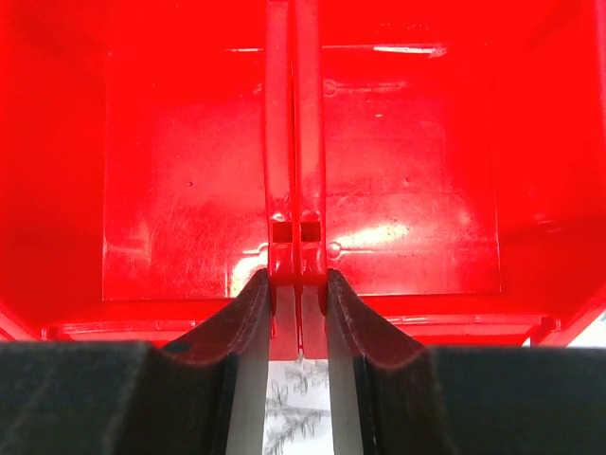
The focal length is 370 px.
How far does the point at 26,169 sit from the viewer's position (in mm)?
156

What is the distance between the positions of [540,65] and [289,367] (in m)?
0.192

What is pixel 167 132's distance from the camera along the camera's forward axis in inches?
8.45

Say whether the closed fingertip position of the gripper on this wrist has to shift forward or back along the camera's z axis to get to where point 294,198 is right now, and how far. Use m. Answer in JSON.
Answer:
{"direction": "back", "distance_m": 0.018}

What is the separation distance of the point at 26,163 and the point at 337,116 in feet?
0.497

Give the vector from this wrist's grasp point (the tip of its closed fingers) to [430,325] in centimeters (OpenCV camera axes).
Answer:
(5.6, 2.1, 1.0)

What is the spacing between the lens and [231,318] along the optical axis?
93 mm

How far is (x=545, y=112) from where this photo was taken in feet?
0.539

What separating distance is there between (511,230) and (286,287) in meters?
0.131

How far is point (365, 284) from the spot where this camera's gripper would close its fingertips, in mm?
64

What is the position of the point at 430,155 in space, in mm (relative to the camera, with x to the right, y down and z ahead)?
(71, -43, 209)

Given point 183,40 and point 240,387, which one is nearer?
point 240,387

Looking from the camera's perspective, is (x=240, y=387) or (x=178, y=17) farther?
(x=178, y=17)

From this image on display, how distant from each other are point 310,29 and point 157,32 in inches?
4.52

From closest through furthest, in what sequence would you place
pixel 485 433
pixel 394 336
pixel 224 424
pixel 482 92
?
1. pixel 485 433
2. pixel 224 424
3. pixel 394 336
4. pixel 482 92

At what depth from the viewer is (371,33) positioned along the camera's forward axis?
0.203 m

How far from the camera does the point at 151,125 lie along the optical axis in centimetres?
21.5

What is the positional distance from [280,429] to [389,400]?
17.5 cm

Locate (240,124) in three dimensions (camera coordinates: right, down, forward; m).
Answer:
(-0.037, -0.062, 0.214)

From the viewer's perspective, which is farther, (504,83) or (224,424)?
(504,83)

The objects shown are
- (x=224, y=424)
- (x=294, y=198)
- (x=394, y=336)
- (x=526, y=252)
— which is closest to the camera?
(x=224, y=424)

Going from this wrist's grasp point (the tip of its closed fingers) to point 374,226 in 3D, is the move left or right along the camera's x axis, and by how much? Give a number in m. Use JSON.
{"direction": "right", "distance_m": 0.040}

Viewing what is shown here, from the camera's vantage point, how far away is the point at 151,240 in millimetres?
209

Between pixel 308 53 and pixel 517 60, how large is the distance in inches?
4.67

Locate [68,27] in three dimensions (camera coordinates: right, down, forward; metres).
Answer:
(-0.117, -0.102, 0.183)

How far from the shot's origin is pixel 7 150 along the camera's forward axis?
146mm

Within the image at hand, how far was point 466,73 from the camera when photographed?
8.25 inches
